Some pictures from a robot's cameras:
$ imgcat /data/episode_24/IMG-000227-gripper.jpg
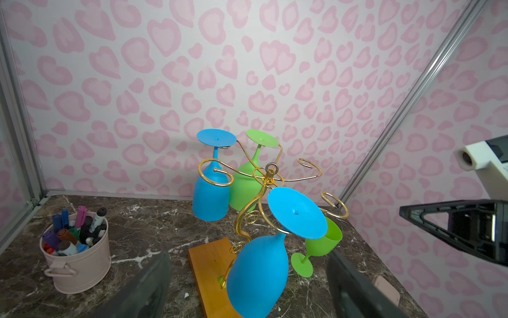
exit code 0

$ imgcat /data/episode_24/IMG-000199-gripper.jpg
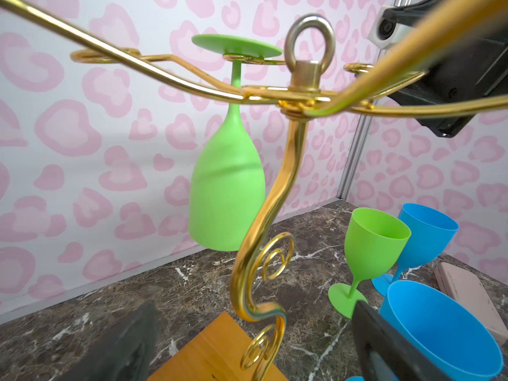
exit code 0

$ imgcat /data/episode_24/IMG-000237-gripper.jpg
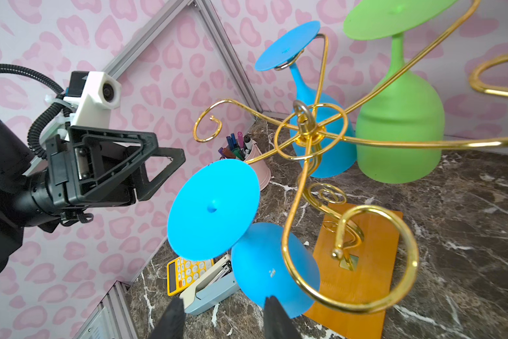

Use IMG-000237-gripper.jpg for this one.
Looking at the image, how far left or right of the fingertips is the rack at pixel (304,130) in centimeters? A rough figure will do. 6 right
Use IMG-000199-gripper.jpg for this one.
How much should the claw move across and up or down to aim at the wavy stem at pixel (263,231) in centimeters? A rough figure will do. 0 right, then 2 up
